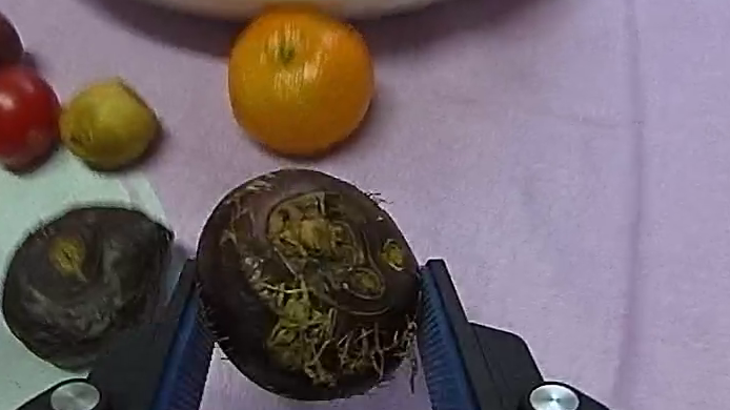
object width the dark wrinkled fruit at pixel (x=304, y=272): 4cm
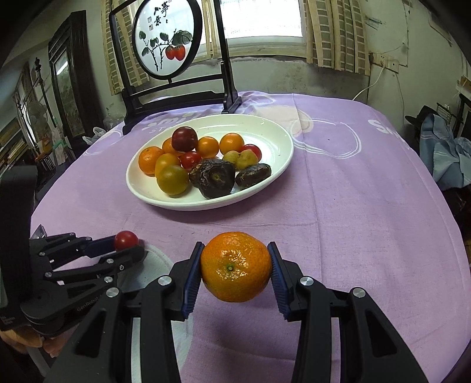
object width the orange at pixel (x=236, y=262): 4cm
